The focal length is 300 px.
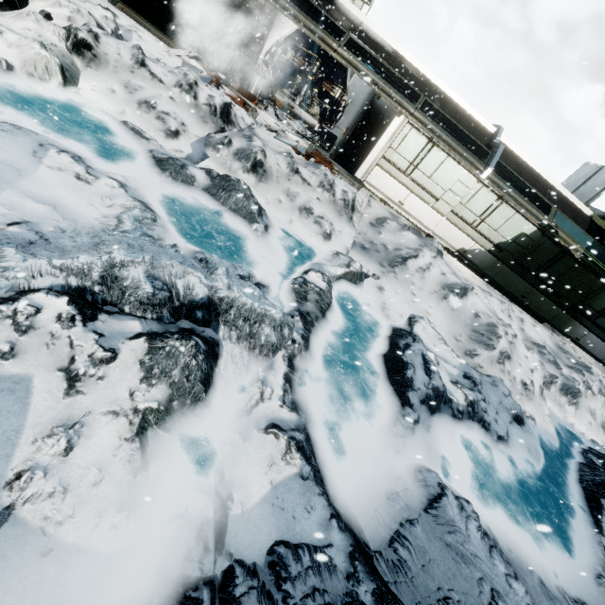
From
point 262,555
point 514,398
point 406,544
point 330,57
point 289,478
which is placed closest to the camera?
point 262,555

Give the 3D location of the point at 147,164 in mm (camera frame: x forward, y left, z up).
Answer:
(6801, 3475, 3113)

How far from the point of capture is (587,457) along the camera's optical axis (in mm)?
8922

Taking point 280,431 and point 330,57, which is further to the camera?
point 330,57

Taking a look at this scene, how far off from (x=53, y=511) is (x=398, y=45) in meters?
17.0

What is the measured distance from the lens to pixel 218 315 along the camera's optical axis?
4598mm

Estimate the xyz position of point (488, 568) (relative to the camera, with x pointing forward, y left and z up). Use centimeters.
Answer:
(405, -249, -356)

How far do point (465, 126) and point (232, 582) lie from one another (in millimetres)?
16045

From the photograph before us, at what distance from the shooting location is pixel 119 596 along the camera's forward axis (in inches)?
99.3

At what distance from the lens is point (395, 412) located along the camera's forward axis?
5.68m

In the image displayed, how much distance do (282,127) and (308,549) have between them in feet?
39.7

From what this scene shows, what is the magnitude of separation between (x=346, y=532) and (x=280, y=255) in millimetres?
5521

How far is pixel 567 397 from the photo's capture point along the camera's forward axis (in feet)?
34.2

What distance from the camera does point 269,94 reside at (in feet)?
55.9

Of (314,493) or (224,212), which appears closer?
(314,493)

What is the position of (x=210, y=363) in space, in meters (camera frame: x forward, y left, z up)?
(3.94, 1.20, -0.79)

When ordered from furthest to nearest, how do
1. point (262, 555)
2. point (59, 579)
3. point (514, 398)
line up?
point (514, 398)
point (262, 555)
point (59, 579)

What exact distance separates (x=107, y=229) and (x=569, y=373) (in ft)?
48.9

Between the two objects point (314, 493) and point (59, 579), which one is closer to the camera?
point (59, 579)

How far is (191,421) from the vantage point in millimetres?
3625

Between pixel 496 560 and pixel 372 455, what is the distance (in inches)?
80.0

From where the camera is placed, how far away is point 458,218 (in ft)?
41.5

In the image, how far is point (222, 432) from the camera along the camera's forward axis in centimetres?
383
